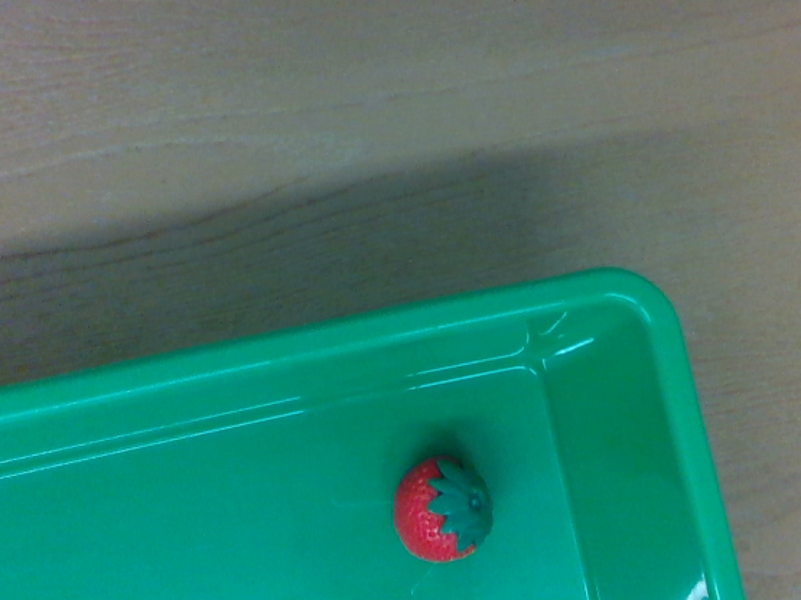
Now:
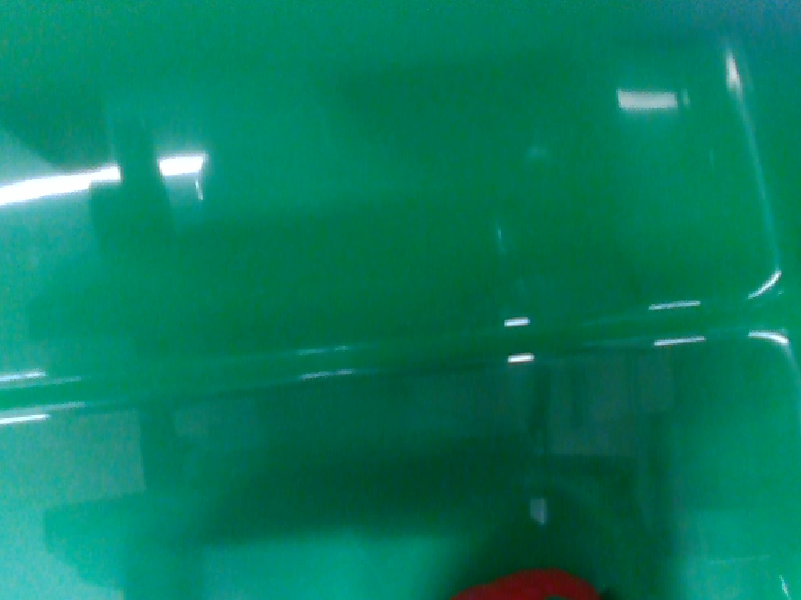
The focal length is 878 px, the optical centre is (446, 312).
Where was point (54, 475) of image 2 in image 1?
[273, 439]
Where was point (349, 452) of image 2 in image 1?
[374, 423]
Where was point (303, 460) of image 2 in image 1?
[358, 427]
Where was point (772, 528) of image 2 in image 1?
[534, 438]
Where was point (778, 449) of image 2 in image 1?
[533, 408]
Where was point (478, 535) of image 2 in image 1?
[424, 449]
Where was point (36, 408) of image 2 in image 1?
[265, 417]
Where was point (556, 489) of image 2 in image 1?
[451, 430]
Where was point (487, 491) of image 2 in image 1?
[425, 433]
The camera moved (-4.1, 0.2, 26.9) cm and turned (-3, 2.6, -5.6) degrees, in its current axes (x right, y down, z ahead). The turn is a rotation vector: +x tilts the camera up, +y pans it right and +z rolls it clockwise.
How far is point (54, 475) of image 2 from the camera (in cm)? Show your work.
Match in image 1: (273, 439)
Lens distortion: small
With the camera's turn undone = (273, 439) rotated by (3, -2.6, 5.6) degrees = (223, 374)
Disparity in x = 223 - 54 = 169 px
Pixels from centre = 223 - 446 = -223 px
Depth = (focal length * move right - pixels from centre * move ahead) / disparity = (878 * (-4.1) - (-223) * 26.9) / 169 = (-3599.8 - (-5998.7)) / 169 = 2398.9 / 169 = 14.2 cm
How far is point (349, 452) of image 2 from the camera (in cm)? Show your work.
Match in image 1: (374, 423)
Lens distortion: small
With the camera's turn undone = (374, 423) rotated by (3, -2.6, 5.6) degrees = (326, 368)
Disparity in y = 368 - 452 = -84 px
Pixels from centre = 368 - 312 = 56 px
Depth = (focal length * move down - pixels from centre * move ahead) / disparity = (878 * 0.2 - 56 * 26.9) / (-84) = (175.6 - 1506.4) / (-84) = -1330.8 / (-84) = 15.8 cm
